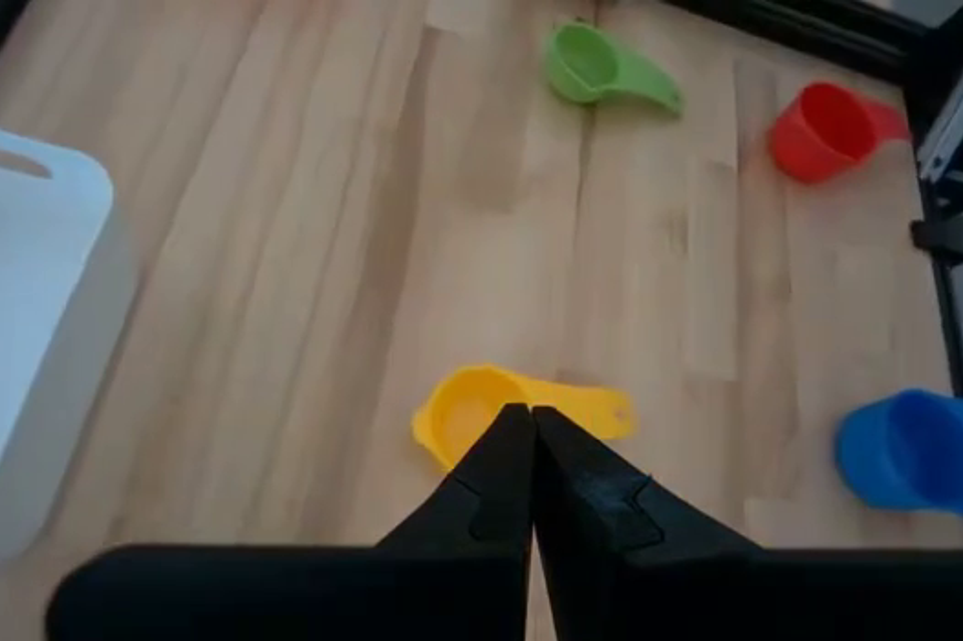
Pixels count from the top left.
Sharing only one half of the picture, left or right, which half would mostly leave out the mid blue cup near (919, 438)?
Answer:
left
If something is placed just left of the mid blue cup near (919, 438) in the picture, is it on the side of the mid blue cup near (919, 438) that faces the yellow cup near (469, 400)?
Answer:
yes
